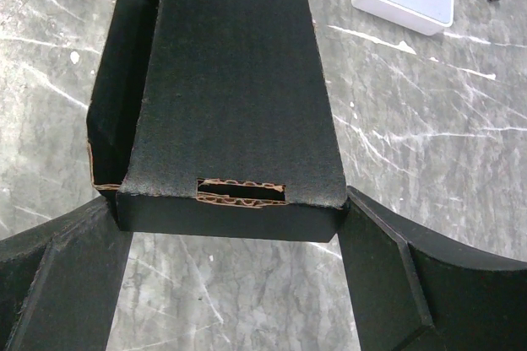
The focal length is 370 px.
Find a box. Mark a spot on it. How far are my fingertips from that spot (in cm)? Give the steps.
Where the fingertips would meet: at (237, 195), depth ~ 14.9 cm
Box: at (233, 174), depth ~ 12.3 cm
Ahead = object depth - fingertip depth = 12.3 - 14.9 = -2.6 cm
Right of the fingertips ~ 0.0 cm
Down from the fingertips ~ -1.0 cm
Total distance = sqrt(ahead**2 + right**2 + down**2) = sqrt((-2.6)**2 + 0.0**2 + (-1.0)**2) = 2.8 cm
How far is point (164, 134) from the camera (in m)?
0.126
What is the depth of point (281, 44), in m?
0.166
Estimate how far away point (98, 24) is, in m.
0.263
